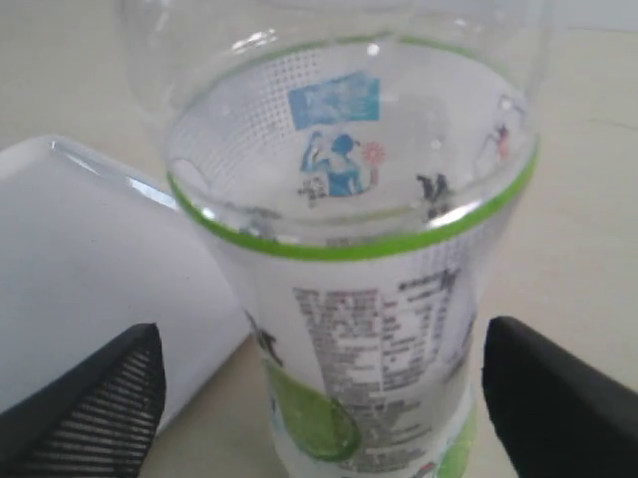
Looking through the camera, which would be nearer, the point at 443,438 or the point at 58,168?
the point at 443,438

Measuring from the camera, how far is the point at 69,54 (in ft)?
1.38

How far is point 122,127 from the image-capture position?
0.34m

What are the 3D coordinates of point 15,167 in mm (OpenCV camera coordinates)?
(-192, -33, 316)

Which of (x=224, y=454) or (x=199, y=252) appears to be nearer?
(x=224, y=454)

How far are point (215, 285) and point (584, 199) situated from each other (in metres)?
0.20

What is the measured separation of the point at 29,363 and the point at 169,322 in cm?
6.3

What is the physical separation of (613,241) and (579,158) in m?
0.07

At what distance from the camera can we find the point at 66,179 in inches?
12.29

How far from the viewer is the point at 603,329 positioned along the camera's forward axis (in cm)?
21.5

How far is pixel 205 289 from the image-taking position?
0.818ft

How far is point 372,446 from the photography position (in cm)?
13.0

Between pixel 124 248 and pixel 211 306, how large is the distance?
0.07 m

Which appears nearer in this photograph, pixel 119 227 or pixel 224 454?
pixel 224 454

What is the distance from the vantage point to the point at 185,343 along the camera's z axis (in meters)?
0.23

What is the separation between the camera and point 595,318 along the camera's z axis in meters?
0.22

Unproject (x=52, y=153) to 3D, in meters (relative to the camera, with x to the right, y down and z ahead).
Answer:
(-0.176, -0.044, 0.329)
